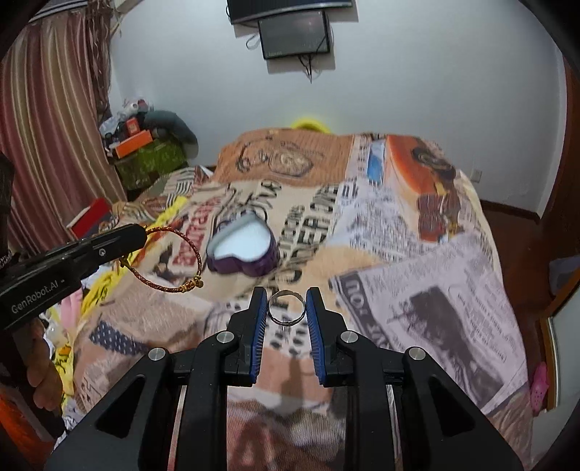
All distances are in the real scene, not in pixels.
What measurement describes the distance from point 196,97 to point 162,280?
5.141 feet

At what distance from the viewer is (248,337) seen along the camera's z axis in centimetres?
7.9

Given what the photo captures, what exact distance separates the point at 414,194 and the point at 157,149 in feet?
5.313

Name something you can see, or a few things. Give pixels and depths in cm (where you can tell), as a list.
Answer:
- screen [295,34]
- bracelet [181,287]
- printed bedspread [398,290]: 23.7 cm
- thin silver ring [286,308]
- striped curtain [47,126]

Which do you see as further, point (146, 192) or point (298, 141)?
point (146, 192)

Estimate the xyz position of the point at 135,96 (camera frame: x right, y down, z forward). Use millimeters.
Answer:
(-1312, -1279, 1376)

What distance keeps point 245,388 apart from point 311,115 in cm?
143.2

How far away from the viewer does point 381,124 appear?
1146mm

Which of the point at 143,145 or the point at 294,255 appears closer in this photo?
the point at 294,255

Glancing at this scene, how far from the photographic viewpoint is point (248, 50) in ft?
3.365

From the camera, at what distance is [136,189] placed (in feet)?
4.864

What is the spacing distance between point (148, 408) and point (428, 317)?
0.865 ft

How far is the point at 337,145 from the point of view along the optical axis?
689 millimetres

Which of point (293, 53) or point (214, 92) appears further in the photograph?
point (214, 92)

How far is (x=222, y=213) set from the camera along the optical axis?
1.332ft

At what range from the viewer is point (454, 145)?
1.032m

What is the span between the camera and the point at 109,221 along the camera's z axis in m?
0.828

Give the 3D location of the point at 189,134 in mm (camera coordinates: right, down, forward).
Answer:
(-708, -802, 1471)
